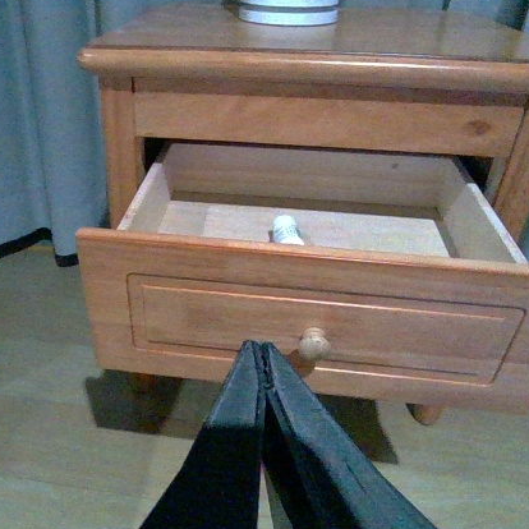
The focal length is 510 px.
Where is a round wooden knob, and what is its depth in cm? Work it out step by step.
Position in the image: (314, 348)
Opposite edges: (314, 327), (314, 360)
Apparent size = 360 - 327 = 33 px
True size ~ 2.5 cm
Depth = focal length * true size / apparent size = 510 * 2.5 / 33 = 38.6 cm
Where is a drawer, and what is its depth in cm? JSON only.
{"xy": [431, 309], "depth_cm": 37.1}
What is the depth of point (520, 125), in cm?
48.1
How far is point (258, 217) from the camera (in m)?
0.602
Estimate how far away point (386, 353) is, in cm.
39.8
